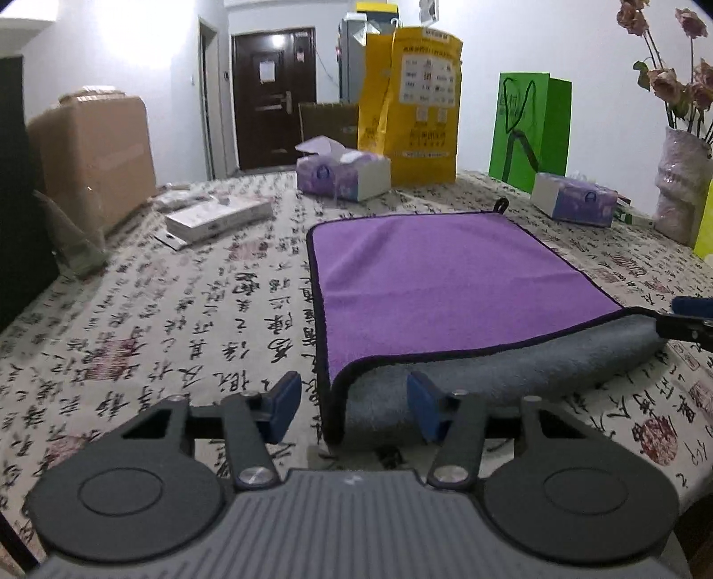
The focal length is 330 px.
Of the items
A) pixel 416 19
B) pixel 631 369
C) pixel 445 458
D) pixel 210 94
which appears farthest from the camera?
pixel 210 94

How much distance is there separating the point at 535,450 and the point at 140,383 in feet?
0.74

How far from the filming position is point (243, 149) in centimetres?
419.0

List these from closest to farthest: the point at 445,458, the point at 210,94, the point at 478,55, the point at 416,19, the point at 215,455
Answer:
the point at 445,458 < the point at 215,455 < the point at 478,55 < the point at 416,19 < the point at 210,94

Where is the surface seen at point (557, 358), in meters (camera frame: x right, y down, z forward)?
(0.127, 0.038, 0.179)

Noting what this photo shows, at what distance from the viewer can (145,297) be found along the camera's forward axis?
277mm

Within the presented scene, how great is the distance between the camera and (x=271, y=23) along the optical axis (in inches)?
131.23

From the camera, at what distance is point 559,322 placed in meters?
0.24

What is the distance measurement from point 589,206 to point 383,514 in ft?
1.90

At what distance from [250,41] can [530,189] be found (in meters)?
4.74

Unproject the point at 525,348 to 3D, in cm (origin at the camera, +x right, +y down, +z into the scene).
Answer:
(11.3, 3.4, 19.9)

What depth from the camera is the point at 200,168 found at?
2981 millimetres

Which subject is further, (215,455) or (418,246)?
(418,246)

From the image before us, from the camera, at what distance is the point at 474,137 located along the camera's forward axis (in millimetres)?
1592

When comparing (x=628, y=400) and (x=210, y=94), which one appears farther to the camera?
(x=210, y=94)

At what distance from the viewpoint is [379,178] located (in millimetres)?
518

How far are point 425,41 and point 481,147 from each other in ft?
4.24

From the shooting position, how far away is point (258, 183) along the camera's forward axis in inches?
25.32

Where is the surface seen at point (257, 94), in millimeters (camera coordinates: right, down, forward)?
(-1348, -2812, 3848)

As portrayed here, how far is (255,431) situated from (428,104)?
0.58 meters

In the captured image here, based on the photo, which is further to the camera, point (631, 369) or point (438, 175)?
point (438, 175)

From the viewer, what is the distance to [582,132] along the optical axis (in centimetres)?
80.3

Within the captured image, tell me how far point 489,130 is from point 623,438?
5.424 ft
